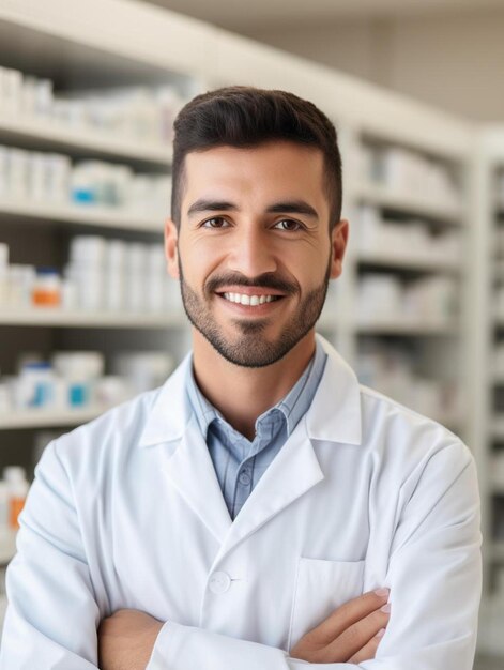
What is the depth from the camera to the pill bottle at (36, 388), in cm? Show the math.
Edges: (34, 361), (34, 408)
Real span parallel to the image plane ~ 15.4 cm
Span in pixels = 408 - 361 = 47 px
Focal length ~ 970 px
Distance from the camera = focal length * real span / span in pixels = 970 * 15.4 / 47 = 317.8 cm
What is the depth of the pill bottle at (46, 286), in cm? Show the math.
Edges: (46, 270), (46, 307)
Real span parallel to the image plane ~ 12.3 cm
Span in pixels = 307 - 270 = 37 px
Distance from the camera = focal length * real span / span in pixels = 970 * 12.3 / 37 = 322.5 cm
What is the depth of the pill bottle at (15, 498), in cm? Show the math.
Edges: (10, 466), (16, 530)
Real span parallel to the image plane ~ 19.8 cm
Span in pixels = sqrt((16 - 10)**2 + (530 - 466)**2) = 64 px
Distance from the camera = focal length * real span / span in pixels = 970 * 19.8 / 64 = 300.1 cm
